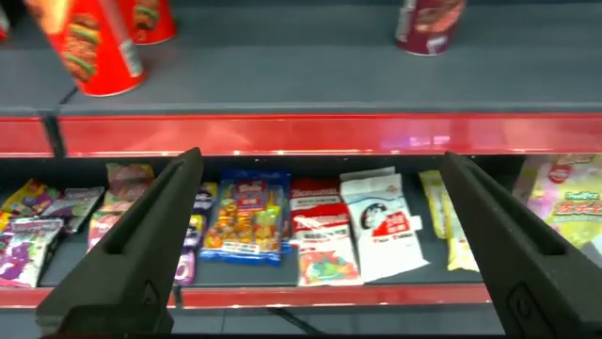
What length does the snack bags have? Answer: 162 millimeters
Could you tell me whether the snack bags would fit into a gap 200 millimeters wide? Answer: yes
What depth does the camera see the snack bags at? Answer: 636 millimeters
